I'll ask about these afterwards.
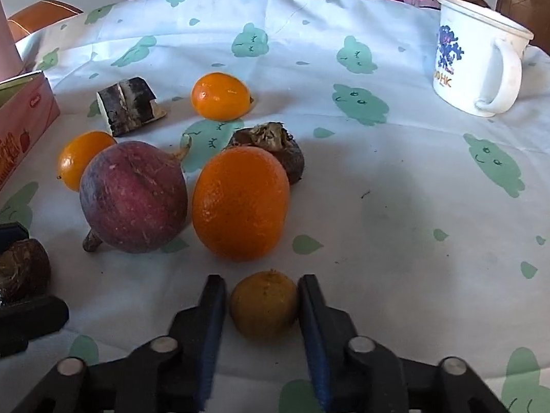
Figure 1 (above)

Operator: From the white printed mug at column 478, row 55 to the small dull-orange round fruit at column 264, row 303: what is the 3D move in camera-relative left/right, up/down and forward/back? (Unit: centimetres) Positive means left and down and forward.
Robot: (18.2, 15.7, -9.1)
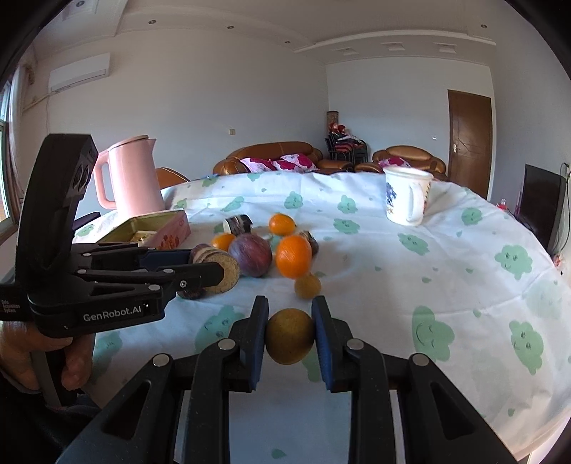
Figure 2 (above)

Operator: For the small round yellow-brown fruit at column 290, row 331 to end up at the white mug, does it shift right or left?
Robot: right
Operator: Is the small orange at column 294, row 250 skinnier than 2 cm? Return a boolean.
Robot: false
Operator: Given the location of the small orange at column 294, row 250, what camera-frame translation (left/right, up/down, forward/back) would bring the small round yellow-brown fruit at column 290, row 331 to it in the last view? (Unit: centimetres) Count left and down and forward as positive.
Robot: (-0.6, -3.5, 13.3)
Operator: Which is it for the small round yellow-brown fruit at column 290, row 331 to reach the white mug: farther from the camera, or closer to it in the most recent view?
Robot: farther
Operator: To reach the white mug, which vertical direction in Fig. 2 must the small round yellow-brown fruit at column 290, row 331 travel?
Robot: up
